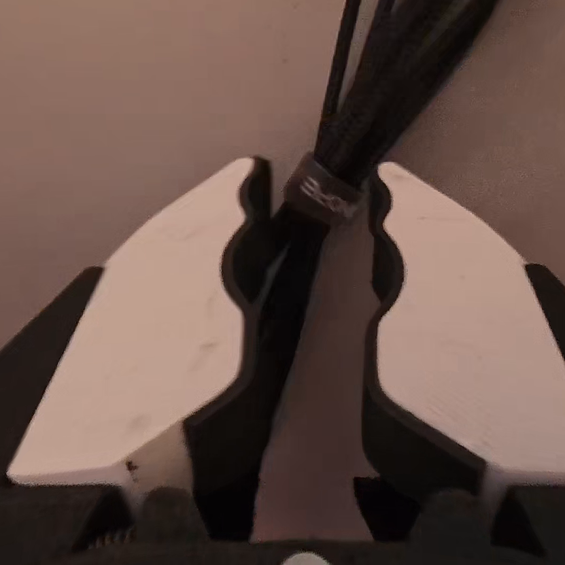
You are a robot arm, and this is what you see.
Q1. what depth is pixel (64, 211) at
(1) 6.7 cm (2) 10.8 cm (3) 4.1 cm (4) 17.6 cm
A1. (4)

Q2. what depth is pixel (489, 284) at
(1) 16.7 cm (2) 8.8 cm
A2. (2)

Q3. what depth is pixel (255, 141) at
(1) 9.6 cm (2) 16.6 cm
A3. (2)

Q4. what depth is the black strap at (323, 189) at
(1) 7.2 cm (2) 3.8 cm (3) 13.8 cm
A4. (3)

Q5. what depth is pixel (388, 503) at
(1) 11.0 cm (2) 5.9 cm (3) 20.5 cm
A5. (3)

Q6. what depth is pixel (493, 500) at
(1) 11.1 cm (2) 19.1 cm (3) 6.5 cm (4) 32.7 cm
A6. (3)

